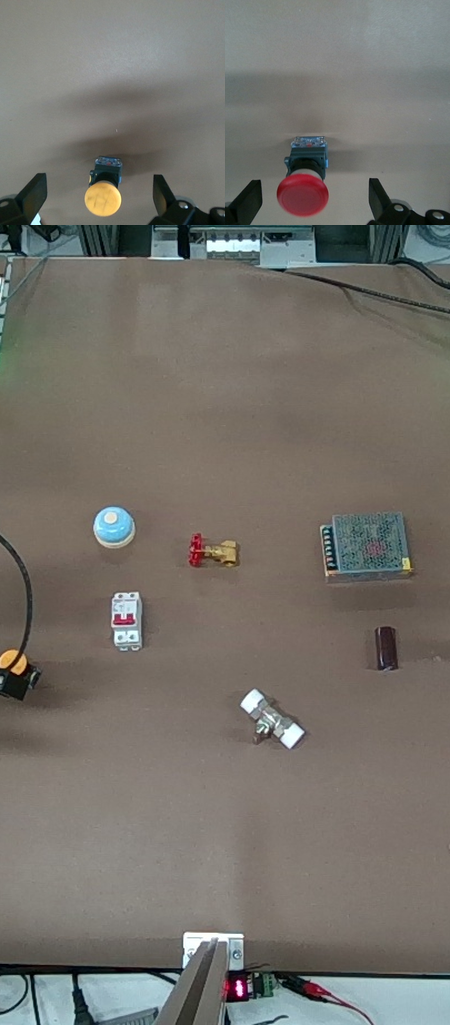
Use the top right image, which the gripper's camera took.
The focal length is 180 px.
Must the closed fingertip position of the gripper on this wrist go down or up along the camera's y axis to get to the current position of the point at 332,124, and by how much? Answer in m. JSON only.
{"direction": "up", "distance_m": 0.051}

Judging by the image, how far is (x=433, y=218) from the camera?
96 millimetres

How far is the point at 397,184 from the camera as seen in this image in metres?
0.228

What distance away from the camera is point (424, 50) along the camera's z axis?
183 mm

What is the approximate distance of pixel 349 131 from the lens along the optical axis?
0.201 metres

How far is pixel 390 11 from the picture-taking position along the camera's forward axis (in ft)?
0.558

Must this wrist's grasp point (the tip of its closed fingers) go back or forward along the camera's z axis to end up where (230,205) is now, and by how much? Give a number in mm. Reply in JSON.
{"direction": "back", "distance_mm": 53}

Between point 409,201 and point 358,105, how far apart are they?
149 mm

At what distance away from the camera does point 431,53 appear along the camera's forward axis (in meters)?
0.185

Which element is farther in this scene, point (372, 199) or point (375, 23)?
point (375, 23)

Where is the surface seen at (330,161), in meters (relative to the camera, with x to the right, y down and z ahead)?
(-0.009, 0.057, 0.210)

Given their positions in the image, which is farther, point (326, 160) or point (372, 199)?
point (326, 160)

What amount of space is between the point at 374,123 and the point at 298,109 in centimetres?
8.4

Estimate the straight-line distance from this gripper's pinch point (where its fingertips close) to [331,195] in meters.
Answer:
0.074

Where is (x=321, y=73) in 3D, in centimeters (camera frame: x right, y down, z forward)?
(-1.6, -3.9, 18.0)

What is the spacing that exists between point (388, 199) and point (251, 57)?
16.6 centimetres

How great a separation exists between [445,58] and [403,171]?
13.4 centimetres

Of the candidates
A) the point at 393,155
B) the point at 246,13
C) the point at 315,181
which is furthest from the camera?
the point at 393,155

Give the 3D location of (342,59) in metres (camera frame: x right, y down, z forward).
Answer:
(0.005, -0.052, 0.178)

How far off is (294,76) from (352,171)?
129 millimetres

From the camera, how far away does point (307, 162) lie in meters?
0.153

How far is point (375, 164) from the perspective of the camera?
0.711ft

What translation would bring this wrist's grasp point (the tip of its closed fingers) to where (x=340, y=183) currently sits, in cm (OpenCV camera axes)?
(2.2, 2.2, 5.8)

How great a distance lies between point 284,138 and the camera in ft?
0.645

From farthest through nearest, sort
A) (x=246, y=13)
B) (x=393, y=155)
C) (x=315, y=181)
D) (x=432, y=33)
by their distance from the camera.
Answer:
(x=393, y=155)
(x=432, y=33)
(x=246, y=13)
(x=315, y=181)

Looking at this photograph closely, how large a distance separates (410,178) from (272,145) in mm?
172

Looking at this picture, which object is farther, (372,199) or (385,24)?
(385,24)
